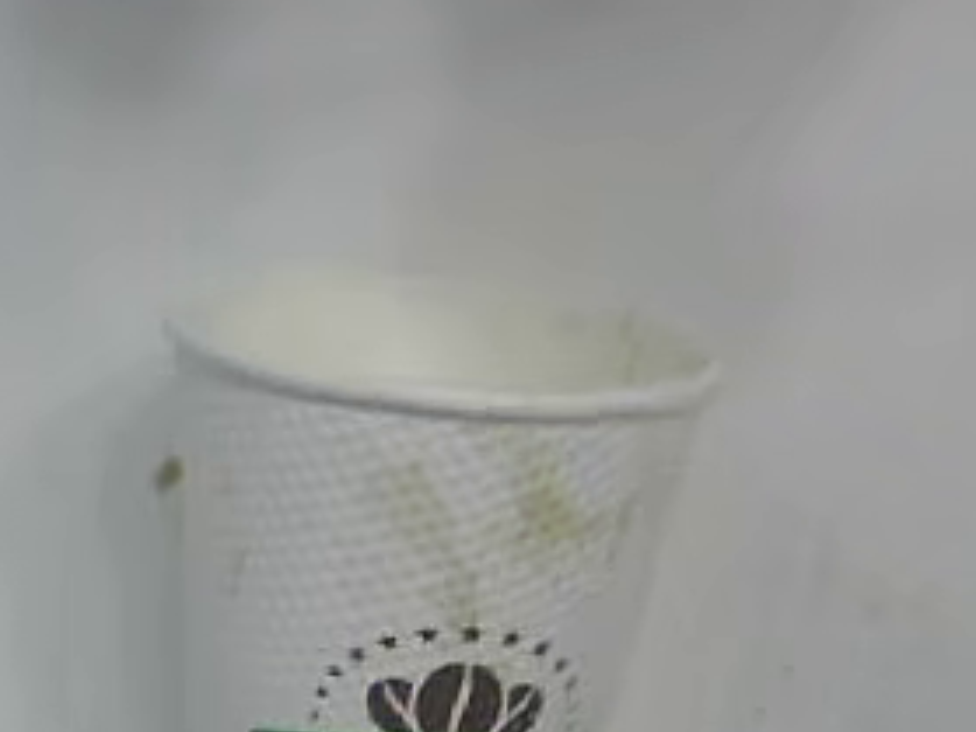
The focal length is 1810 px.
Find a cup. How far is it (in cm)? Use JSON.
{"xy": [428, 467], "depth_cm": 23.2}
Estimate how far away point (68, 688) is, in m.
0.341
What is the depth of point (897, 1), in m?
0.271
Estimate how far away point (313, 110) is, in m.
0.304
